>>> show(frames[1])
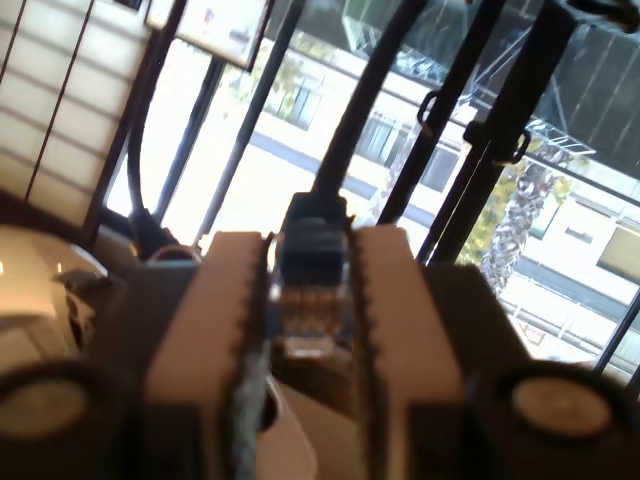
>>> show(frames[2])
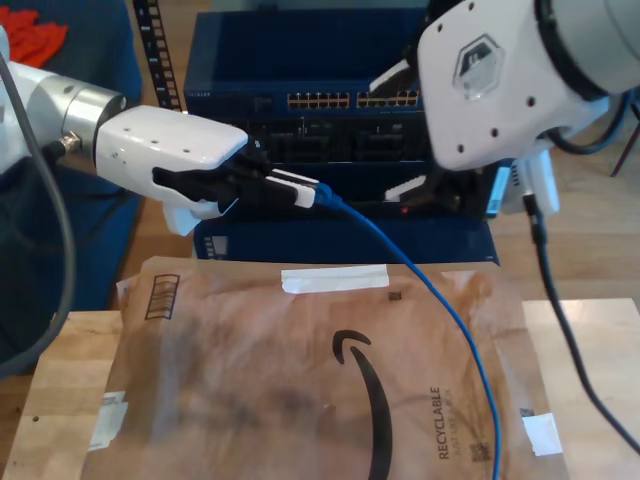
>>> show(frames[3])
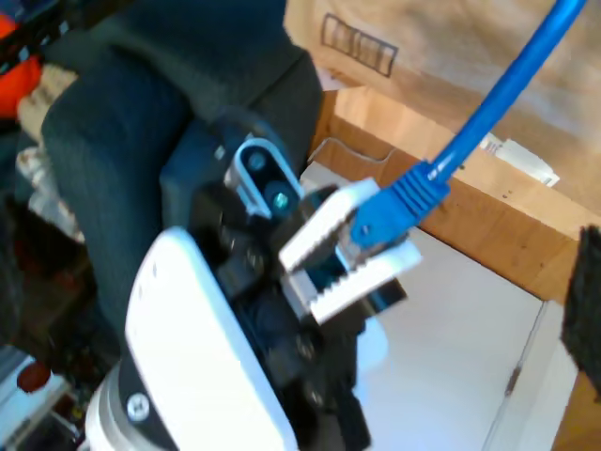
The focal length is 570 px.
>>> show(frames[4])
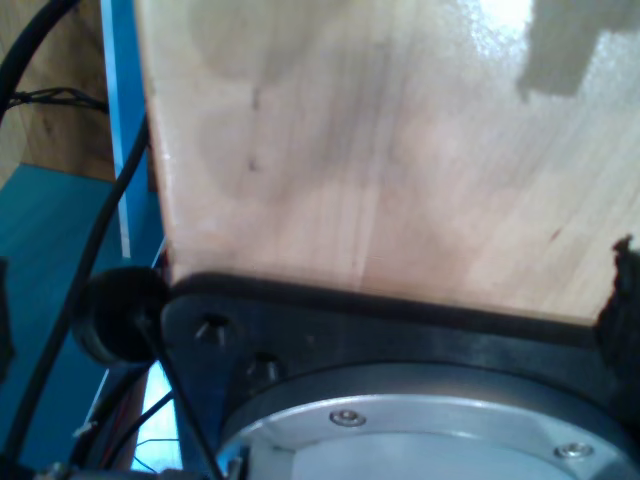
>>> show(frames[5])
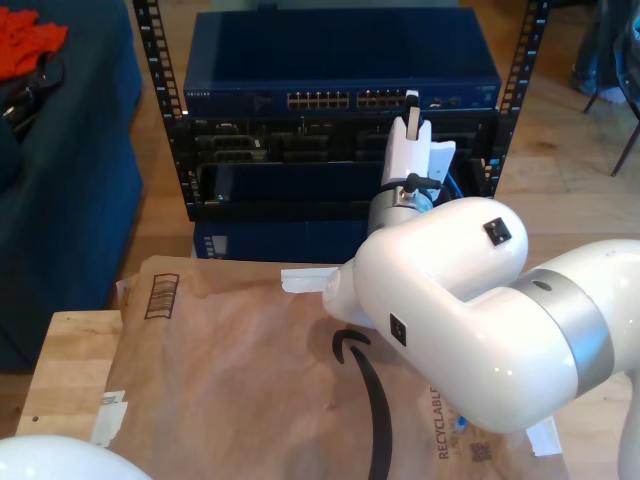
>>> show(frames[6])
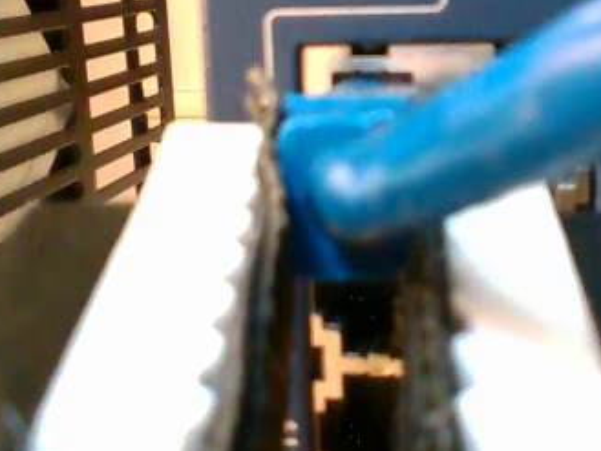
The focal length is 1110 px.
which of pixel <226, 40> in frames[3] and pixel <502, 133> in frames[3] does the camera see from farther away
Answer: It's pixel <226, 40> in frames[3].
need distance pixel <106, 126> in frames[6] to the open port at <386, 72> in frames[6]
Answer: Estimated: 37.0 cm.
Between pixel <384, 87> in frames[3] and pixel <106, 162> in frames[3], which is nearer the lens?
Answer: Pixel <384, 87> in frames[3] is nearer.
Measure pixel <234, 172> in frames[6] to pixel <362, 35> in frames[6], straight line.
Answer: My estimate is 1.7 cm.
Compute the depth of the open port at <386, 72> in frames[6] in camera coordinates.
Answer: Looks like 9.9 cm.
